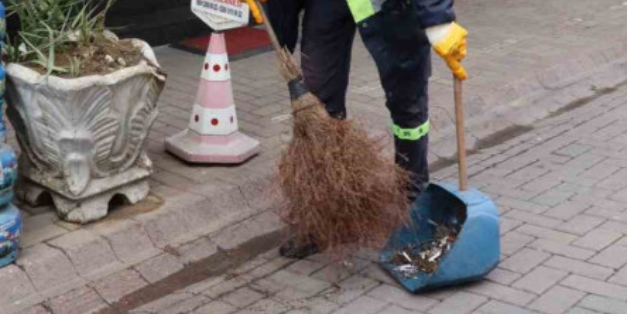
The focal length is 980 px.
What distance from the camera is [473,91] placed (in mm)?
7085

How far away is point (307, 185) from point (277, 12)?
91 centimetres

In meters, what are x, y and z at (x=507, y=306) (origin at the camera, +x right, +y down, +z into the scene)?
(0.80, 0.61, 4.18)

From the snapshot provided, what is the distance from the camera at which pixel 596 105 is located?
24.2ft

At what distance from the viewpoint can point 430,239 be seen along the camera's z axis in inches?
176

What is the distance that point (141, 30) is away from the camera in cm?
775

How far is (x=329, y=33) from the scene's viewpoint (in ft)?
14.5

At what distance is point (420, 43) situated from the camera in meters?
4.30

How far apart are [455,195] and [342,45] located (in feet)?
2.76

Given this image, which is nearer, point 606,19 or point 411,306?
point 411,306

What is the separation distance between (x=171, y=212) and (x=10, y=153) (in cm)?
102

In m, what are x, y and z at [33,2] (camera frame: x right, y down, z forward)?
(-1.37, -0.75, 4.63)

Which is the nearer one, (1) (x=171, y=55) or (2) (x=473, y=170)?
(2) (x=473, y=170)

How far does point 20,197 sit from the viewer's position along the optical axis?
4.72m

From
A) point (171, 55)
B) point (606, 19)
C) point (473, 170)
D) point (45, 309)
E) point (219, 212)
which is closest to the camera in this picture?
point (45, 309)

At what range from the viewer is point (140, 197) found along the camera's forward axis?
15.8 ft

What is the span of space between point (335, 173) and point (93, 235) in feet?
3.88

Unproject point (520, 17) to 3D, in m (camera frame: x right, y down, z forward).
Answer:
(2.00, -1.36, 9.68)

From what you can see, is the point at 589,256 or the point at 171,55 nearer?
the point at 589,256

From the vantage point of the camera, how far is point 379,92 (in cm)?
694

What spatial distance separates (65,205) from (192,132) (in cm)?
113

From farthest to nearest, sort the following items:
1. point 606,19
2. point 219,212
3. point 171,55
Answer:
point 606,19
point 171,55
point 219,212

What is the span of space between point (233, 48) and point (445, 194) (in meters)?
3.94
